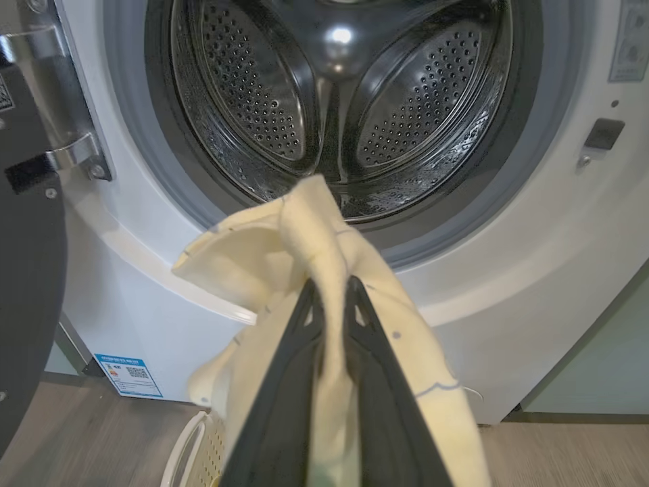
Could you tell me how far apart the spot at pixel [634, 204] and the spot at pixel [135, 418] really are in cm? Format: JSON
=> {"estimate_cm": 70.6}
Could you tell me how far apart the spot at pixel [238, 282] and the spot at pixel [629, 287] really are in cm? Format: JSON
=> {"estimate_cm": 37.8}
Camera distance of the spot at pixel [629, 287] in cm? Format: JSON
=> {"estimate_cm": 30.9}
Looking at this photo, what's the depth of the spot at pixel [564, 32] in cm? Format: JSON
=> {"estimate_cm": 19.3}
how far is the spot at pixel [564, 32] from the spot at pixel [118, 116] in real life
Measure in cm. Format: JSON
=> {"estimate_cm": 32.1}
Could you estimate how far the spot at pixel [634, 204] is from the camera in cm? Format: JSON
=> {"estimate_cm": 24.9}
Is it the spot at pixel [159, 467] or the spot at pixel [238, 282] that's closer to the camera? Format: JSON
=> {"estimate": "spot at pixel [238, 282]"}
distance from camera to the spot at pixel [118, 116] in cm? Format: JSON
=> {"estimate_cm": 25.5}
